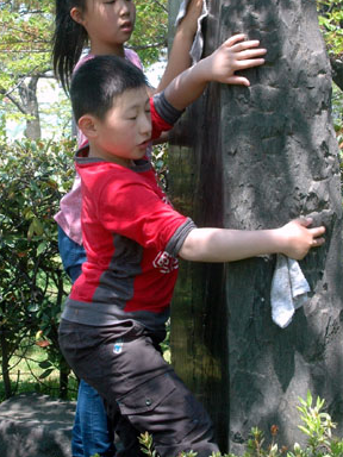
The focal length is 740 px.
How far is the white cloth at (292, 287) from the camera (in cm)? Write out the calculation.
Edge pixels: (296, 261), (280, 328)
Physical size ≈ 19.9 cm
Size in pixels = √((296 − 280)² + (328 − 261)²) = 69 px
Depth = focal length × physical size / size in pixels = 740 × 19.9 / 69 = 213.4 cm
